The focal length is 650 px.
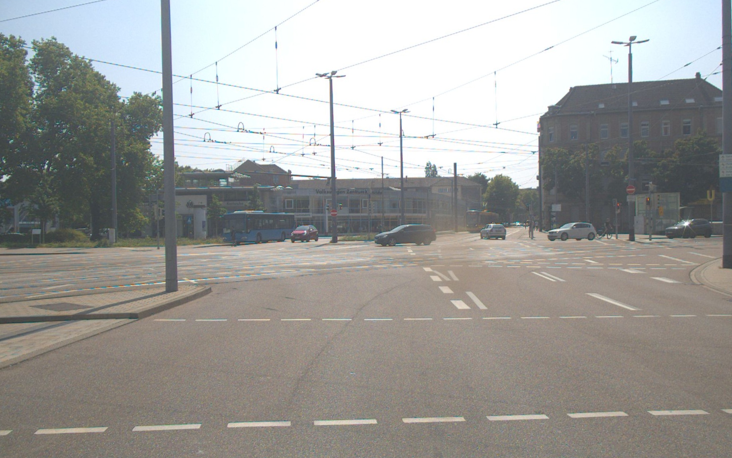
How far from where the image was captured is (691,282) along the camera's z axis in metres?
18.0

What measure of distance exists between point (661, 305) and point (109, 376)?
35.3 feet

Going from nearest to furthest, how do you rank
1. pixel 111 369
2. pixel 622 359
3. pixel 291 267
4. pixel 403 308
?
pixel 111 369 → pixel 622 359 → pixel 403 308 → pixel 291 267

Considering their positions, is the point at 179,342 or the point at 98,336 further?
the point at 98,336

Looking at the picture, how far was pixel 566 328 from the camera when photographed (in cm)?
1008

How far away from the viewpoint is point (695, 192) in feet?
256

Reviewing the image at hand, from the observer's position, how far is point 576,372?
6.95 meters

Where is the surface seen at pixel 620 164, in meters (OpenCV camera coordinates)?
(30.79, -7.47, 77.87)

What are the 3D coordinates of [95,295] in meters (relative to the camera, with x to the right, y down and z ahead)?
(-6.21, 1.45, 15.01)

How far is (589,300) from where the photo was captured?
45.3 ft

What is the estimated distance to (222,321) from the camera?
1054 cm

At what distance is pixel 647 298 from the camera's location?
14.3 meters

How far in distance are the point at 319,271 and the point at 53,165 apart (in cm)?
5755

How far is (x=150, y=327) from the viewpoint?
33.1 feet

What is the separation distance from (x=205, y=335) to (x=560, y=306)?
22.6 feet

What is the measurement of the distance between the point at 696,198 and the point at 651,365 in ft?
263

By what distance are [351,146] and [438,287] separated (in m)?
17.7

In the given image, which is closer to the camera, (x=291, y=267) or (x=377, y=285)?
(x=377, y=285)

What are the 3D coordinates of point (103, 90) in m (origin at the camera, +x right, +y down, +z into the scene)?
(-31.93, -16.10, 79.37)

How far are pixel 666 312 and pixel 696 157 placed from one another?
71.8 metres

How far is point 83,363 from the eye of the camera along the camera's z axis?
7451 millimetres

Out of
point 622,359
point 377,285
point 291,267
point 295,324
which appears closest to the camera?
point 622,359

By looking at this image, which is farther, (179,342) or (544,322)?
(544,322)
